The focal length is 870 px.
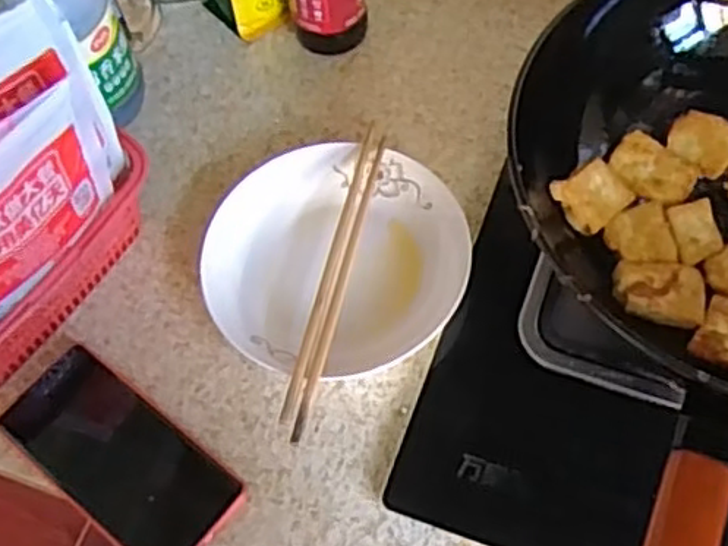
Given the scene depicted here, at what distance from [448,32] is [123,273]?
0.327m

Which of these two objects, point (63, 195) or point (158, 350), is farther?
point (158, 350)

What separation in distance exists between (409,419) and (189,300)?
0.178 m

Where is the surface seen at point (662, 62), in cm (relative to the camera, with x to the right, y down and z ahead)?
(17.9, -12.6, 51.1)

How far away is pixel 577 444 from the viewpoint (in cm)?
69.1

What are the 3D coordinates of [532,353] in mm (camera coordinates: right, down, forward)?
(112, 53, 574)

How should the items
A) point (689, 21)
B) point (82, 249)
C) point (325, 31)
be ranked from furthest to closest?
1. point (325, 31)
2. point (82, 249)
3. point (689, 21)

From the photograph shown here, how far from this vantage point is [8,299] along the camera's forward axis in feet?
1.773

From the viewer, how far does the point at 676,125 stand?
57.7 centimetres

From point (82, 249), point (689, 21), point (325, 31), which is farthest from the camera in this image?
point (325, 31)

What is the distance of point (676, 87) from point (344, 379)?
0.281 meters

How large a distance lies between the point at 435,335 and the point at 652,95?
0.208 metres

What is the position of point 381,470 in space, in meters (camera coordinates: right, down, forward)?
(0.012, 0.125, 0.560)

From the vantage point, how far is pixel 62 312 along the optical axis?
60.8 centimetres

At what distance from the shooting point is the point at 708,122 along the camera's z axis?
57.4cm

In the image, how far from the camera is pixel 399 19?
73.6 cm

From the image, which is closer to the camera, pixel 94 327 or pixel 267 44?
pixel 94 327

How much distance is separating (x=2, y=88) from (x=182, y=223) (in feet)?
0.563

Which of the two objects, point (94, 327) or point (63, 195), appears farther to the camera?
point (94, 327)

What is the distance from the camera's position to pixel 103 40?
2.051ft

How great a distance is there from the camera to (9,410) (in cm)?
59.5

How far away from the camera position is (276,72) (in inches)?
28.06
